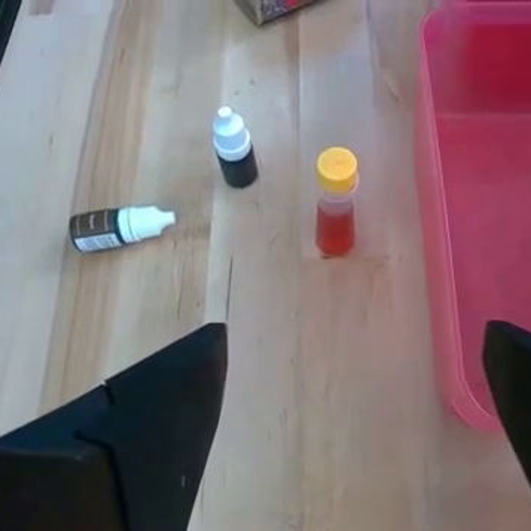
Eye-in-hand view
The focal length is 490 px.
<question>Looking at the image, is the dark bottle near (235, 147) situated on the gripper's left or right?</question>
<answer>left</answer>
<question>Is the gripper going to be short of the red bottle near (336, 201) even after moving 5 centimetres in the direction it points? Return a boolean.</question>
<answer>true</answer>
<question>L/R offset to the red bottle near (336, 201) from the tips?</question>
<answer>left 0.5 centimetres</answer>
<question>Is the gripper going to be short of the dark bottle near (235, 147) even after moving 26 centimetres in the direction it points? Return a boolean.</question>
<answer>false</answer>
